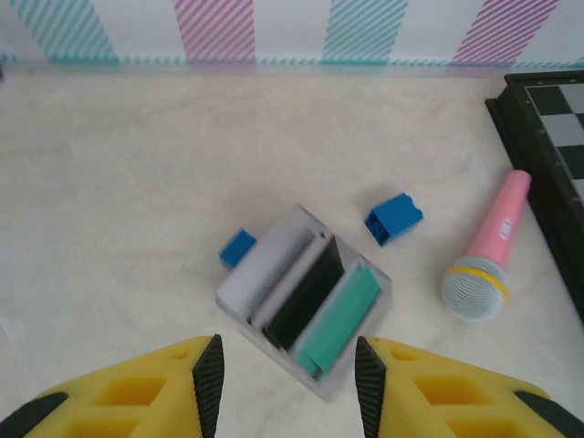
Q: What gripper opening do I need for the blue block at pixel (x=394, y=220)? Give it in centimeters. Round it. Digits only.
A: 3
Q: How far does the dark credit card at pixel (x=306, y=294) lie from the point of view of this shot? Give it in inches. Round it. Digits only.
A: 11
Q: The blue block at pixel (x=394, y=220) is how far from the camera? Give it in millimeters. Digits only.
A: 329
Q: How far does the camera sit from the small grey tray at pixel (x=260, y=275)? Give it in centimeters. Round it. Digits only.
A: 27
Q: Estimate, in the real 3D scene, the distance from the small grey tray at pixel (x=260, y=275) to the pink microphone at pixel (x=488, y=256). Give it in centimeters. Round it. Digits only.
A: 20
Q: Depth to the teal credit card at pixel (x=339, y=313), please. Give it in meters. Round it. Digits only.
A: 0.28
